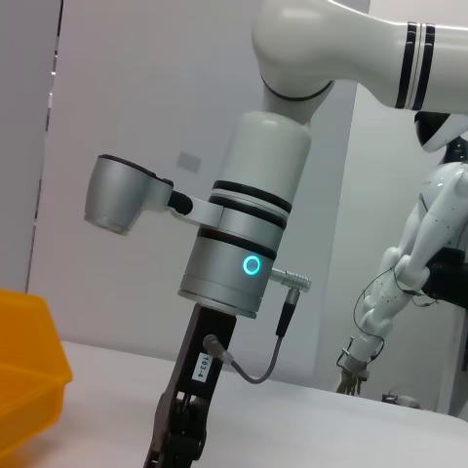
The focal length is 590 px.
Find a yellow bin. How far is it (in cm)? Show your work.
Pixel: (16, 372)
Endpoints: (16, 292), (16, 447)
Size in pixels = 447 - 292 = 155 px
Actual size ≈ 12.5 cm
Depth = focal length · actual size / size in pixels = 590 · 12.5 / 155 = 47.6 cm
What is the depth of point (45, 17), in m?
0.762
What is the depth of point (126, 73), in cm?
78.0
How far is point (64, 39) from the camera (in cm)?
78.3
